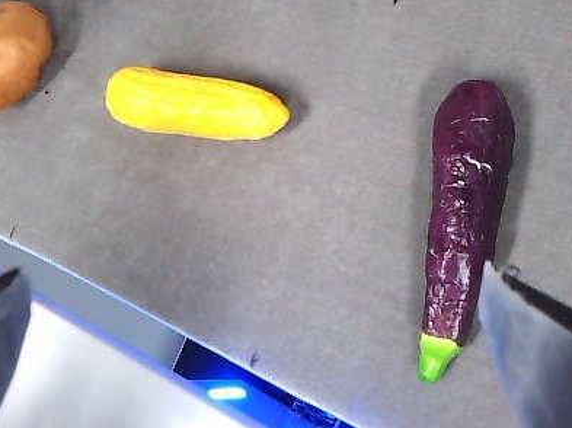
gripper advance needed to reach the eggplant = 20 centimeters
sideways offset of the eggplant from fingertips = Right by 11 centimeters
